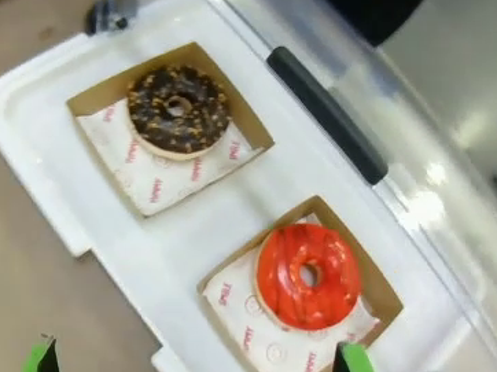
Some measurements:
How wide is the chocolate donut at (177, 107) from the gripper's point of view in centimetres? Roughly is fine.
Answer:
9
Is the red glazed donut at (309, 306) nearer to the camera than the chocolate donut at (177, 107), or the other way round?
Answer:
red glazed donut
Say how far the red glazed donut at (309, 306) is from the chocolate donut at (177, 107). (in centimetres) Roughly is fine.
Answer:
21
